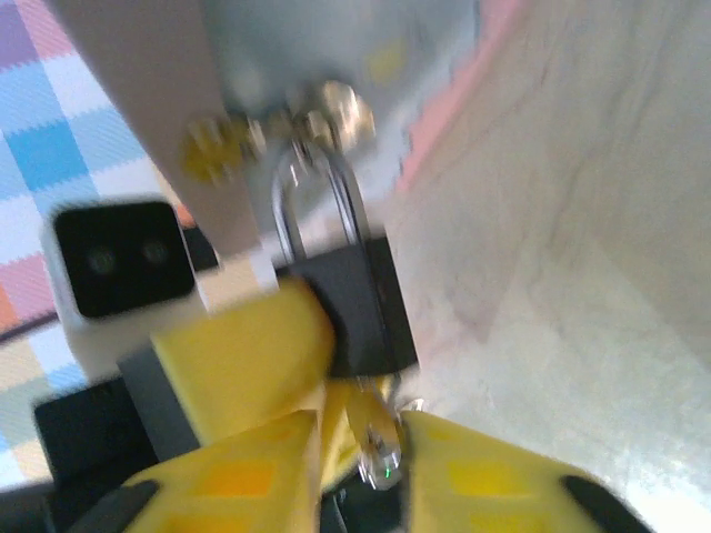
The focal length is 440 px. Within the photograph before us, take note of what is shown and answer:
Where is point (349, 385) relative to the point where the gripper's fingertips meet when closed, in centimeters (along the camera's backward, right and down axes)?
(-0.5, -0.2, -0.9)

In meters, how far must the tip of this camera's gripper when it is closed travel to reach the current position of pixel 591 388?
0.061

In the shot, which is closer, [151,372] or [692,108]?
[692,108]

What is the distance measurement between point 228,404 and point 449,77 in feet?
0.322

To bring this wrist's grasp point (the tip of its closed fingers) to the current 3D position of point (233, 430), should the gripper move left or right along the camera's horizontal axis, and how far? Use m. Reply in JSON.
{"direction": "left", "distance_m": 0.024}

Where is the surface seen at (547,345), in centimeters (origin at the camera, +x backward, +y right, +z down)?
(-12.1, 5.5, 2.2)

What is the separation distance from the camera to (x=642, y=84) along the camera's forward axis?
68 millimetres

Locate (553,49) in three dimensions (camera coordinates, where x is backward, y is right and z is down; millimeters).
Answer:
(-81, 38, -41)

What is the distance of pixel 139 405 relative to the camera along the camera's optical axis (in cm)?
11.1

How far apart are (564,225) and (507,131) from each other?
2.6 centimetres

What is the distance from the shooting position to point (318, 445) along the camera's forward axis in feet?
0.313

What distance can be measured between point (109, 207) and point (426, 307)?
13.7 cm

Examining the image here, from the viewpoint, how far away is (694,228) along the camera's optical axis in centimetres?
6.9

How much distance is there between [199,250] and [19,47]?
695 mm

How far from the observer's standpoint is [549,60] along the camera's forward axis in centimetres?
8.3

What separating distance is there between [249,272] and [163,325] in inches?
22.22

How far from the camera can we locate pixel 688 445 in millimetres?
86

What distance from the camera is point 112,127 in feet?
2.178

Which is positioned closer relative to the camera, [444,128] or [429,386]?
[444,128]

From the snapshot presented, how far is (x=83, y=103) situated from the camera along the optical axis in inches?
25.71

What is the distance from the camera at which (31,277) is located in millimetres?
649

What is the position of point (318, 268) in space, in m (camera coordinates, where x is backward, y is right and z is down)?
(-0.088, -0.006, 0.000)

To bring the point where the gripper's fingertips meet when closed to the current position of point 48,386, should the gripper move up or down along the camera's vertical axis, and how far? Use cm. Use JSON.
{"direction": "down", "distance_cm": 14.4}

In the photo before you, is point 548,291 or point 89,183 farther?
point 89,183

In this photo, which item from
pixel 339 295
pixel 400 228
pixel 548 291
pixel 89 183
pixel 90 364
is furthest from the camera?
pixel 89 183

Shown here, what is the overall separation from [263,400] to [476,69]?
9.0cm

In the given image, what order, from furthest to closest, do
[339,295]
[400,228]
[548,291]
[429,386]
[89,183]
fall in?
[89,183] > [429,386] > [400,228] > [548,291] > [339,295]
